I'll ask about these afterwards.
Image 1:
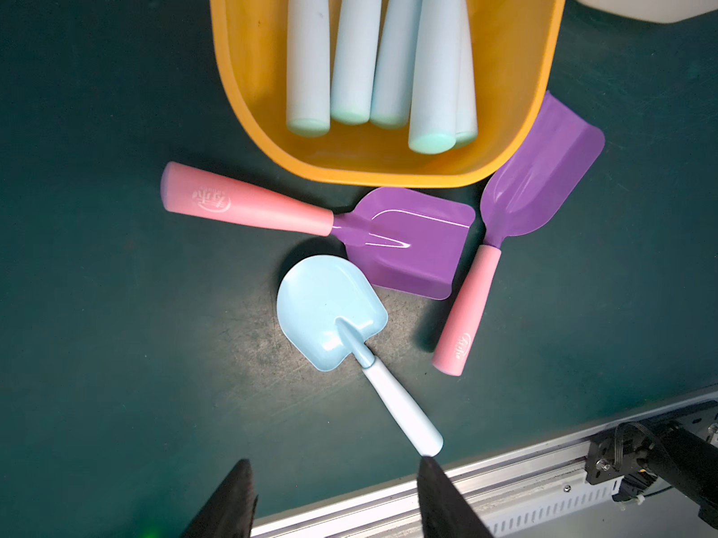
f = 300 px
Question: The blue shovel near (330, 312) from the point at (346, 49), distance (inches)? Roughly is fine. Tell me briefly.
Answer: ~6 inches

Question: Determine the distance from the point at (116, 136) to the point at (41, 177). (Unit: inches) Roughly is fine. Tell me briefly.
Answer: approx 2 inches

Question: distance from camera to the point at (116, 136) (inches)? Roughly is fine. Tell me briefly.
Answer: About 7 inches from the camera.

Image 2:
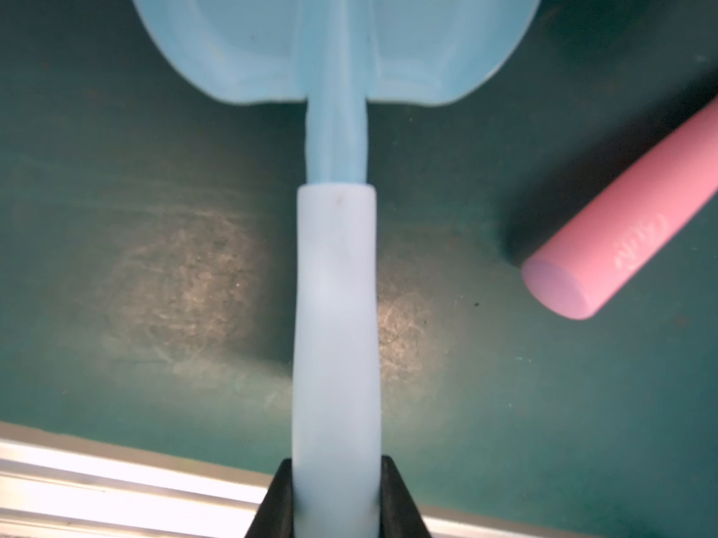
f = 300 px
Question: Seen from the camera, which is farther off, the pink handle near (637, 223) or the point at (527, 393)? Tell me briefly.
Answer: Probably the point at (527, 393).

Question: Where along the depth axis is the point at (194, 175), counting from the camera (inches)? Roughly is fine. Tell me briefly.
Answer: 4 inches from the camera.

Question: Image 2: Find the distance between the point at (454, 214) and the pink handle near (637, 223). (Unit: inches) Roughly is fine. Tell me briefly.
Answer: 2 inches

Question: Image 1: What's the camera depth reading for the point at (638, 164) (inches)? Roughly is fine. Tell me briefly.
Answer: Roughly 12 inches from the viewpoint.

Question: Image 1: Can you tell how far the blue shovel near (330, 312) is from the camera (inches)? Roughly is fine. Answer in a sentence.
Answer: It's about 9 inches away.

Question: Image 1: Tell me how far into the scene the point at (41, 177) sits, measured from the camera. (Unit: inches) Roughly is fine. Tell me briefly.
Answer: Around 7 inches.

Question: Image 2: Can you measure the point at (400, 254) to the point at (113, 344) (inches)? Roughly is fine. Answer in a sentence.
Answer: That's roughly 5 inches.

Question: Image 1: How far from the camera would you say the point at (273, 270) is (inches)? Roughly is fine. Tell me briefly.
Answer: 9 inches or so.

